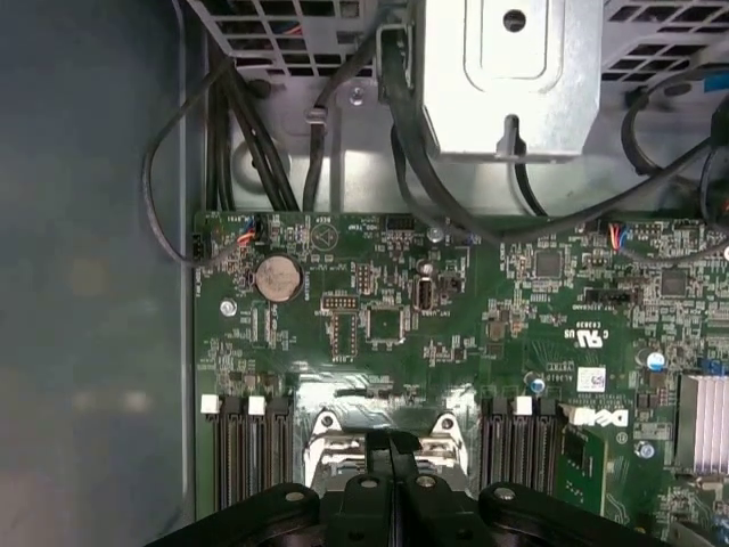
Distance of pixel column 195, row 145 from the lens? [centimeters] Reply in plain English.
Measured from the camera, pixel column 195, row 145 is 21cm away.
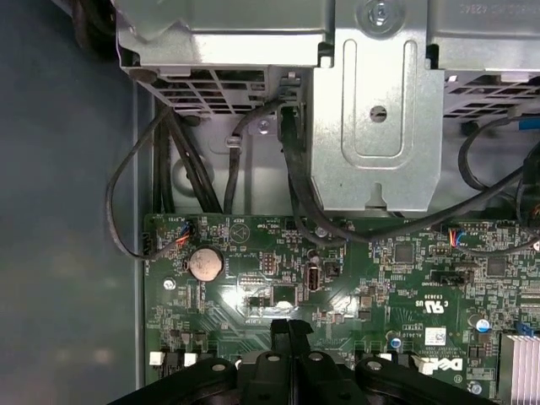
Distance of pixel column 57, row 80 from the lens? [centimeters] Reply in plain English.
Measured from the camera, pixel column 57, row 80 is 13cm away.
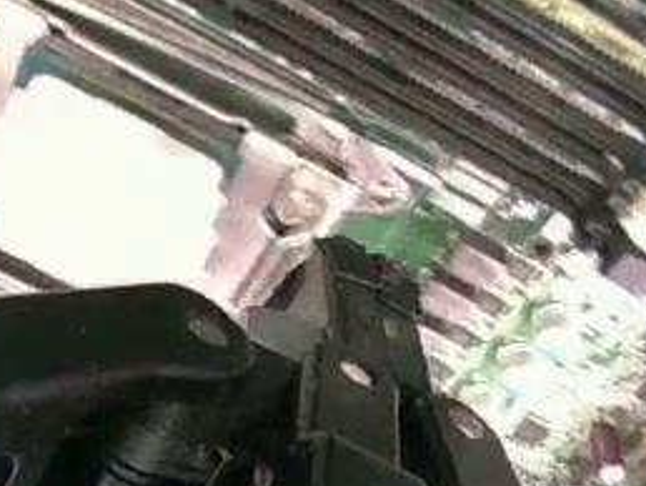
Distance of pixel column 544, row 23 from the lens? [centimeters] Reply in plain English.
Measured from the camera, pixel column 544, row 23 is 17cm away.
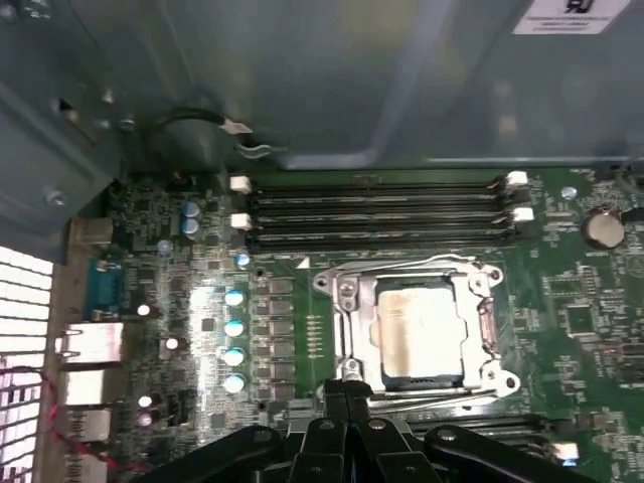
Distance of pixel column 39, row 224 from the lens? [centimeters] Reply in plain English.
Measured from the camera, pixel column 39, row 224 is 15cm away.
